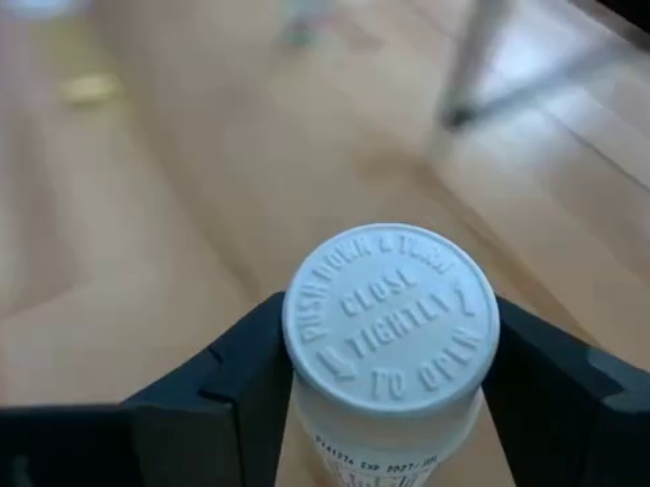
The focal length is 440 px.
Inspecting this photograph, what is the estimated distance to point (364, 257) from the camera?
9.2 centimetres

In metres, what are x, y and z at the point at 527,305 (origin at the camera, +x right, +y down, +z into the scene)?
(0.093, 0.028, 0.197)

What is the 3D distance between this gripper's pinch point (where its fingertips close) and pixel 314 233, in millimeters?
113

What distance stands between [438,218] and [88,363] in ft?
0.557

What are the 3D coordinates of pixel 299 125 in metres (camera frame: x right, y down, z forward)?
(-0.014, -0.069, 0.256)

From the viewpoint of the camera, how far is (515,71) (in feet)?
0.936

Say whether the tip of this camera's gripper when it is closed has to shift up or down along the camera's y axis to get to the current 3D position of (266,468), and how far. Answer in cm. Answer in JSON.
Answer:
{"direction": "down", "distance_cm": 2.2}

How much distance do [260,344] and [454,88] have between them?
0.247 meters

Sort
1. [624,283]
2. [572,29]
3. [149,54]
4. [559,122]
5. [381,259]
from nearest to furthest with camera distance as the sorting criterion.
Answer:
1. [381,259]
2. [624,283]
3. [559,122]
4. [149,54]
5. [572,29]

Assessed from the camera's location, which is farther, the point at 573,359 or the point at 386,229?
the point at 386,229

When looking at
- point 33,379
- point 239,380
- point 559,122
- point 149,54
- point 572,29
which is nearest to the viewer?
point 239,380

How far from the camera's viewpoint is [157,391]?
0.063 metres

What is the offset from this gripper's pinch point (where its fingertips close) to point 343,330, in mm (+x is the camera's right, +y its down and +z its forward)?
(-14, -1, -25)

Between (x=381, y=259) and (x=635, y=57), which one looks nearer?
(x=381, y=259)

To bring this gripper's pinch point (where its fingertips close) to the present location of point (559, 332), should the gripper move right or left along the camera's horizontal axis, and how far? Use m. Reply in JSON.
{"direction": "right", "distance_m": 0.027}

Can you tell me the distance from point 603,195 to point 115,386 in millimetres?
255

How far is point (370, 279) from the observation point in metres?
0.089

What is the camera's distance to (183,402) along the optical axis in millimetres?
59

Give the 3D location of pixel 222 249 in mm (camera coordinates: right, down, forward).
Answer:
(-48, 3, 212)

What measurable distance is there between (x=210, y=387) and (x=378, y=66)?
10.43 inches

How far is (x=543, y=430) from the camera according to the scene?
73 mm

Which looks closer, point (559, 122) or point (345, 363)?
point (345, 363)

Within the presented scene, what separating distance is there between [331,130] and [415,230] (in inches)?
6.76

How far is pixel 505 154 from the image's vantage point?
0.246m

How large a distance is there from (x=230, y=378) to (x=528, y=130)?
250mm

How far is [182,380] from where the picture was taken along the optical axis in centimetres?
6.5

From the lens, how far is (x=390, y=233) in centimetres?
9.5
